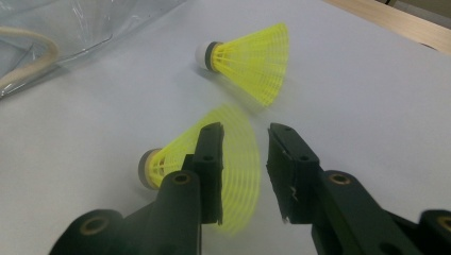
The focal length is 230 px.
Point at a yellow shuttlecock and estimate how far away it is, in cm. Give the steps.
Location: (249, 58)
Edge pixels: (240, 39), (255, 98)
Size in the image = √((255 − 240)² + (98 − 39)²) = 61 px
Actual size ≈ 5.0 cm
Depth = focal length × actual size / size in the image = 230 × 5.0 / 61 = 18.9 cm
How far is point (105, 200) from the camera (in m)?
0.154
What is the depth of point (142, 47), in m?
0.235
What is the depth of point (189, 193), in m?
0.065
